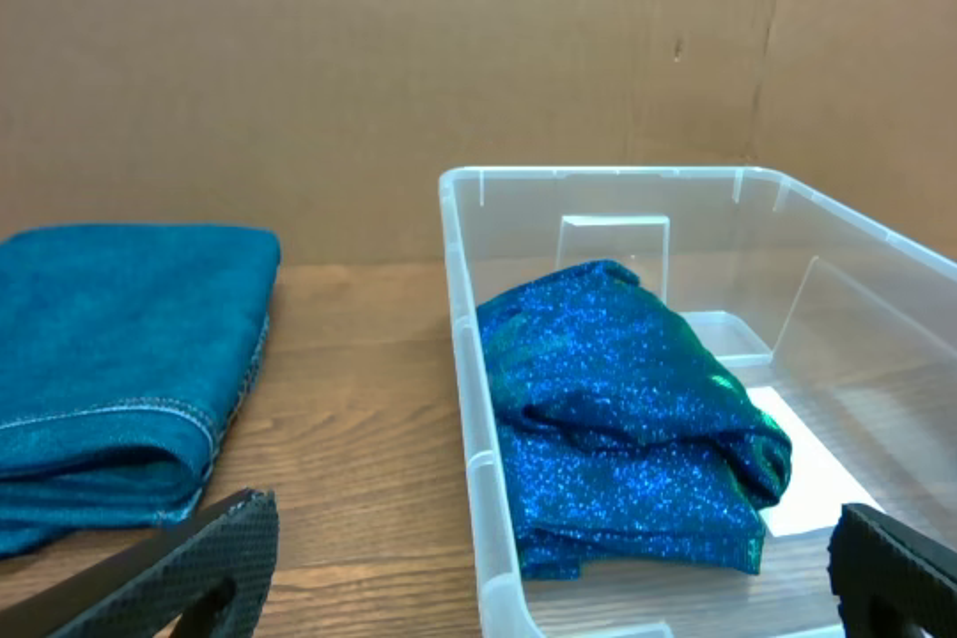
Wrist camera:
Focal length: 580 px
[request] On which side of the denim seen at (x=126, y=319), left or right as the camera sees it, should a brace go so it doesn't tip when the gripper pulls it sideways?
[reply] right
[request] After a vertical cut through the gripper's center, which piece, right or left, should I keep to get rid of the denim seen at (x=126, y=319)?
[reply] right
